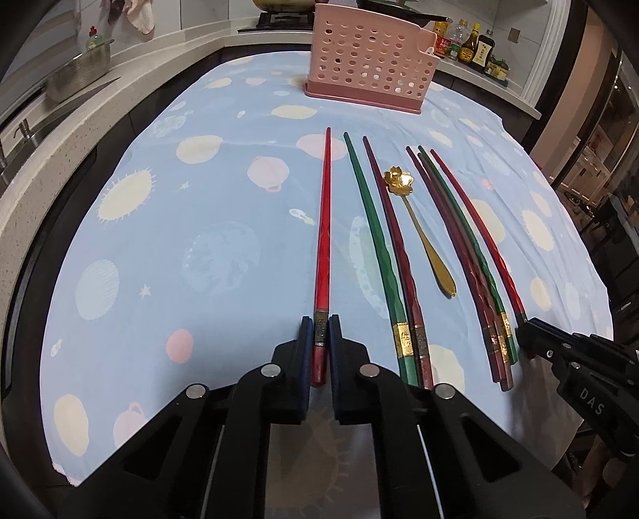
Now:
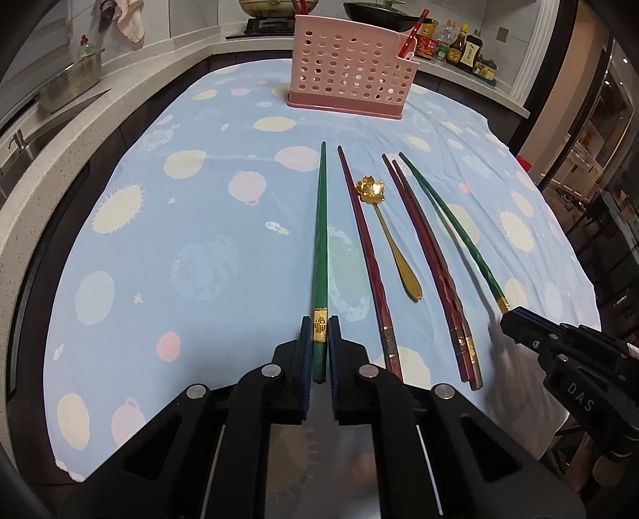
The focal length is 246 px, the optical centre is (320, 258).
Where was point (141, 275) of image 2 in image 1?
[150, 265]
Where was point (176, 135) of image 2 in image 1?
[190, 121]
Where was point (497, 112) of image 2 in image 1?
[509, 113]
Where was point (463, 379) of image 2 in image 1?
[495, 380]
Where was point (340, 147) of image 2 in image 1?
[365, 137]
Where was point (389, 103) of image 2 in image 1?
[410, 97]
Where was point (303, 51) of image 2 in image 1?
[323, 40]
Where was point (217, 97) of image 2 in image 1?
[232, 85]
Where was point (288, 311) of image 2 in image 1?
hidden
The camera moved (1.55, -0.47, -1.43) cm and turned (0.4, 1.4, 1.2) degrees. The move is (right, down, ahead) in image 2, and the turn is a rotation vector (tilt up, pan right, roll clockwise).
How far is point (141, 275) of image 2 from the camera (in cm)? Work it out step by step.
In image 1: (150, 265)
Lens distortion: too large to triangulate
Depth ≈ 14.7 cm
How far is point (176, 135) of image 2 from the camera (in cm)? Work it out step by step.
In image 1: (190, 121)
Lens distortion: too large to triangulate
Depth ≈ 24.4 cm
